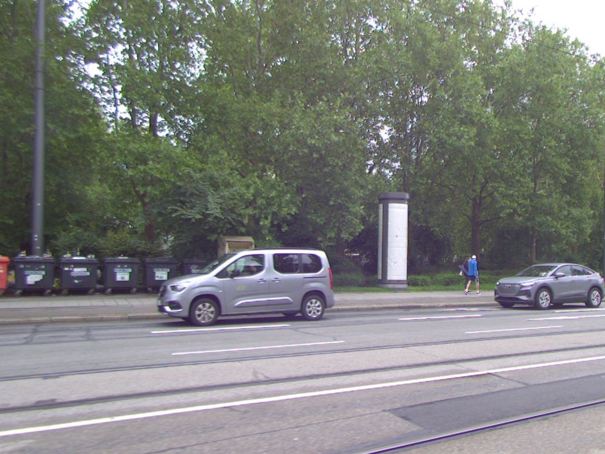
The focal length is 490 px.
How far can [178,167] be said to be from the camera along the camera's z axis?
60.9ft

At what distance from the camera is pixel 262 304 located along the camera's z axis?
40.5 feet

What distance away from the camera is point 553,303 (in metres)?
17.0

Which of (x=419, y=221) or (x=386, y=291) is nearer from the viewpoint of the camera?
(x=386, y=291)

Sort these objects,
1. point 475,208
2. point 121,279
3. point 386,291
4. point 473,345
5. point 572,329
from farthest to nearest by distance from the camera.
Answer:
point 475,208 → point 386,291 → point 121,279 → point 572,329 → point 473,345

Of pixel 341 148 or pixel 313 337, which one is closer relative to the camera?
pixel 313 337

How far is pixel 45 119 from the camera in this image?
19.4 metres

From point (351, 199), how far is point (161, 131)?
25.6 ft

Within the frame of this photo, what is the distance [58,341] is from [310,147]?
1387cm

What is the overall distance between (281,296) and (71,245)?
1023cm

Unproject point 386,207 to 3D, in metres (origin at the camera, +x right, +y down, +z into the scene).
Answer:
(3.94, -0.86, 22.96)

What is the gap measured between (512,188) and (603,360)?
21.2m

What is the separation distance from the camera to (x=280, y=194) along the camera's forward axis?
1998 centimetres

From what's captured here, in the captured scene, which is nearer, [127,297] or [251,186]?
[127,297]

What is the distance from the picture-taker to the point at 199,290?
11.7 meters

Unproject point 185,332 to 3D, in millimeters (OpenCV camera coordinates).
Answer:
(-2301, 2018, 10048)

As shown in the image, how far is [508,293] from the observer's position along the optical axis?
1680cm

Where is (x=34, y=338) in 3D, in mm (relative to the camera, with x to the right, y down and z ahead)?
(-4655, 1884, 9098)

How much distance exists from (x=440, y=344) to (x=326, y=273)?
5.32 metres

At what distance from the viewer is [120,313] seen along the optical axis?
44.6 feet

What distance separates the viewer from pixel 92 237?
63.8 ft

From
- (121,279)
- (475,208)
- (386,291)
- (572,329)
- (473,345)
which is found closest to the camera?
(473,345)

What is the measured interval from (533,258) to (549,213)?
10169 mm
